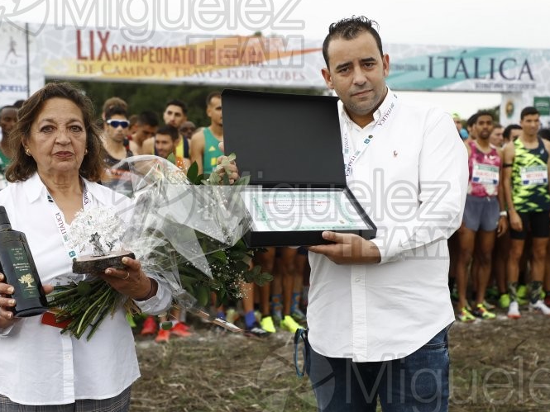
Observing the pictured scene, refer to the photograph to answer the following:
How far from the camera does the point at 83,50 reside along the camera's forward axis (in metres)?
13.0

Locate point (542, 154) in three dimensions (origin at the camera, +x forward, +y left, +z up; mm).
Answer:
(6892, -3028, 581)

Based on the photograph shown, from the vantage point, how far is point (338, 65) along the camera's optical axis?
2179 mm

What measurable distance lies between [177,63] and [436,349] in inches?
487

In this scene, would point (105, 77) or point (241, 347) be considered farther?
point (105, 77)

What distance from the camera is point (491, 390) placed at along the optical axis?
14.6 feet

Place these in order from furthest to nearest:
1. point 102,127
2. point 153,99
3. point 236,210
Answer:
point 153,99, point 102,127, point 236,210

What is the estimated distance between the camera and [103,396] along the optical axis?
6.91 ft

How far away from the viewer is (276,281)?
6447mm

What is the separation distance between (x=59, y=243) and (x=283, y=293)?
4.48 m

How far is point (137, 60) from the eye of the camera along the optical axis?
1336 cm

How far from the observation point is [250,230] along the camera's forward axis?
204cm

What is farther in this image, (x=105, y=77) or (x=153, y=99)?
(x=153, y=99)

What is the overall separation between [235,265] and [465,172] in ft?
2.95

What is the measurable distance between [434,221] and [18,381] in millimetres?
1484

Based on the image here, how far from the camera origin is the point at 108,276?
6.25ft

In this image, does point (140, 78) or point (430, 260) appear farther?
point (140, 78)

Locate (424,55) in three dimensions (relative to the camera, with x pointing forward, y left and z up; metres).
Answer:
(15.12, -3.71, 3.73)

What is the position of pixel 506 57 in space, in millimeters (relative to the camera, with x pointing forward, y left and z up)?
(15434, -5865, 3770)

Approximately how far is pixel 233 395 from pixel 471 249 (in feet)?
11.7

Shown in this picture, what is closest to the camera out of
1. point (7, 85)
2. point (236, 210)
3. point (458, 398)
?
point (236, 210)

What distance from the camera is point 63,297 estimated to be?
2.03 m

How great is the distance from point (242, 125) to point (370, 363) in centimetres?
99
